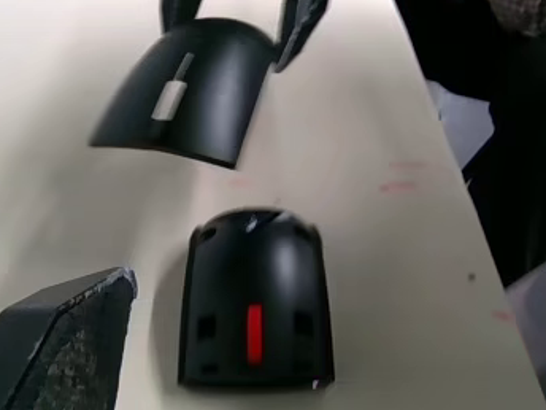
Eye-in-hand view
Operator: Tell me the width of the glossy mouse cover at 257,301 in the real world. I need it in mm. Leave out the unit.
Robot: 58
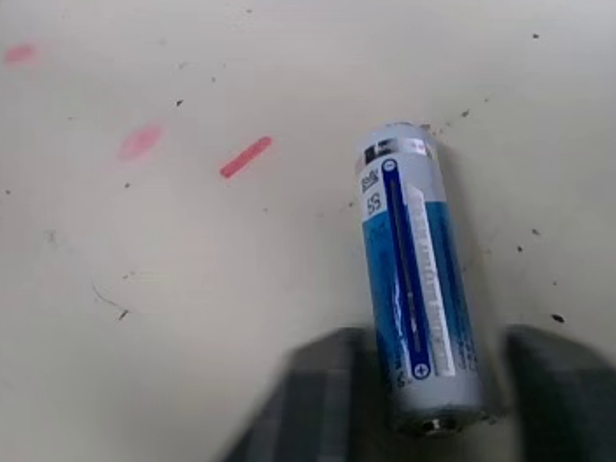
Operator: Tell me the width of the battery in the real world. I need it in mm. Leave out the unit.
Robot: 13
